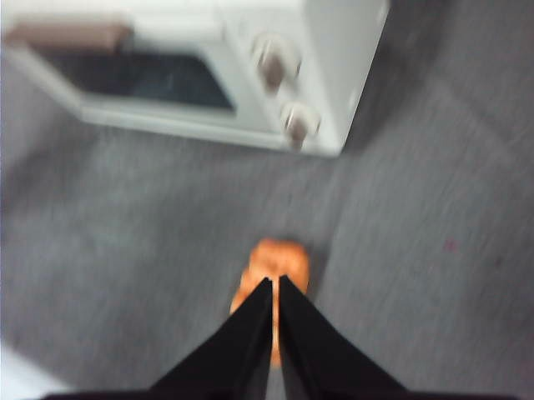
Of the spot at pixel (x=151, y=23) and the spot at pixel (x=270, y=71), the spot at pixel (x=270, y=71) is lower.
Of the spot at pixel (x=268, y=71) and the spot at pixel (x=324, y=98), the spot at pixel (x=268, y=71) is higher.
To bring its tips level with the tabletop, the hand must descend 224mm.
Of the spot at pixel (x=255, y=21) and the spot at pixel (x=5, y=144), the spot at pixel (x=5, y=144) is lower.
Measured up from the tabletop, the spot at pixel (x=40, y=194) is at 0mm.
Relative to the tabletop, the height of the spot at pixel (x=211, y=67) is 133mm.
